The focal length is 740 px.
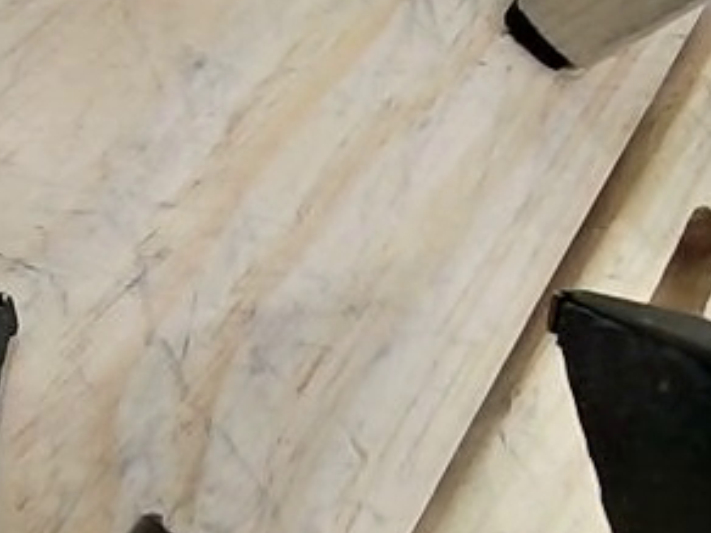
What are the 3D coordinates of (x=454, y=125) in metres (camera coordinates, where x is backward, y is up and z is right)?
(-0.129, 0.024, 0.017)

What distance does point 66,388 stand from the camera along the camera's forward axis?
0.097 meters

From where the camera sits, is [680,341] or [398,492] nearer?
[680,341]

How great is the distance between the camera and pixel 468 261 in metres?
0.123

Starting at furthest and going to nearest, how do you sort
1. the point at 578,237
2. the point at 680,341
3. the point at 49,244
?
the point at 578,237 > the point at 49,244 > the point at 680,341

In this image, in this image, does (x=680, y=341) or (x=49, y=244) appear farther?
(x=49, y=244)

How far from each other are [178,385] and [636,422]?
0.058 meters

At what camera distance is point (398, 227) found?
120 mm

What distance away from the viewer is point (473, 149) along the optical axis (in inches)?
5.08

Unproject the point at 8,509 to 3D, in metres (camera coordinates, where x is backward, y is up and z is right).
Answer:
(-0.091, -0.031, -0.044)

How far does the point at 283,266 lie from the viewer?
4.41 inches

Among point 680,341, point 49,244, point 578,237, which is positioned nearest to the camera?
point 680,341

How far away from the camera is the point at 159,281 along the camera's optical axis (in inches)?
4.14

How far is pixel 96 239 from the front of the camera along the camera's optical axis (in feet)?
0.340

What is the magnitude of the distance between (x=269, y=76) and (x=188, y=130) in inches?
0.66

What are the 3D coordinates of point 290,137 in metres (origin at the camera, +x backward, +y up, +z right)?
(-0.118, 0.021, -0.010)

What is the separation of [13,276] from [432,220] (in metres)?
0.065

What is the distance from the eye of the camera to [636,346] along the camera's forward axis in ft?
0.270

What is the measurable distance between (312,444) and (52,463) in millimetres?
36

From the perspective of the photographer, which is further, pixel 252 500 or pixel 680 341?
pixel 252 500

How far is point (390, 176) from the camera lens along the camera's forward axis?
12.2 centimetres

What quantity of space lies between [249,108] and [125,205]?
0.026 m
